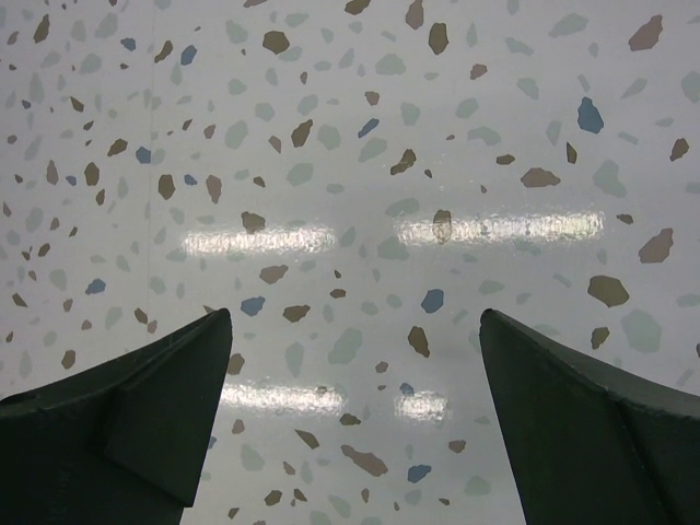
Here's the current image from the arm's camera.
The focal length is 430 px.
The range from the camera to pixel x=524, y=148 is 25.1 centimeters.
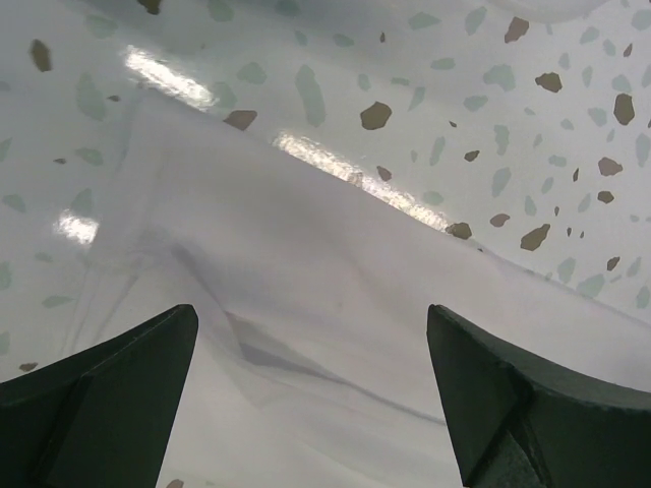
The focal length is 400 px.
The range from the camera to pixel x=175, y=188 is 21.3 centimeters.
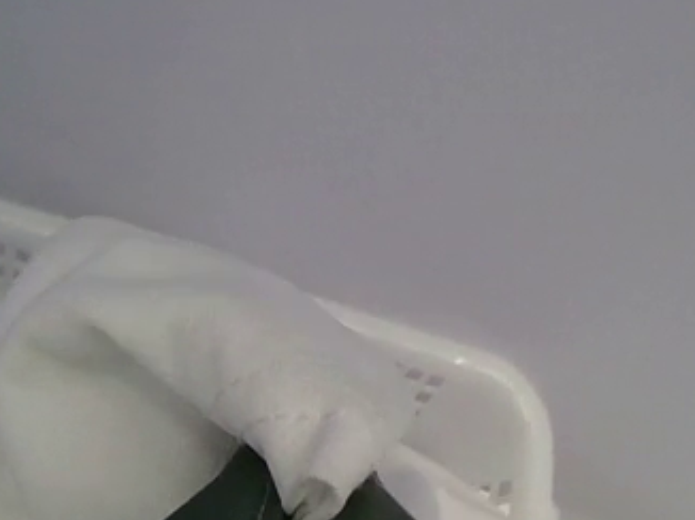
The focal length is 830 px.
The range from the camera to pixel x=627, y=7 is 20.8 centimeters.
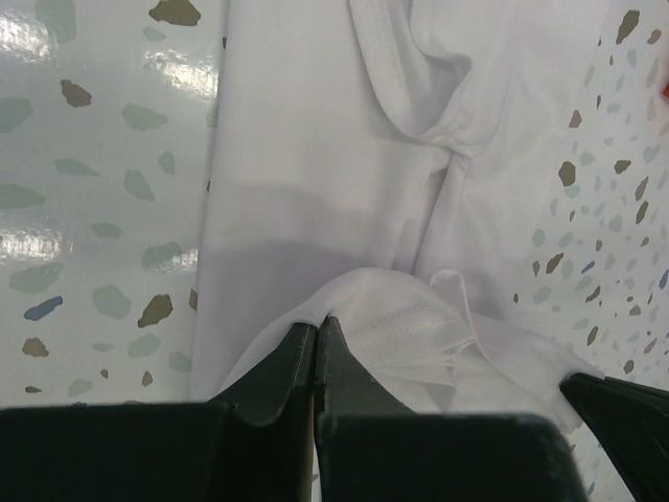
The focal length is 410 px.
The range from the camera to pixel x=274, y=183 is 20.4 centimeters.
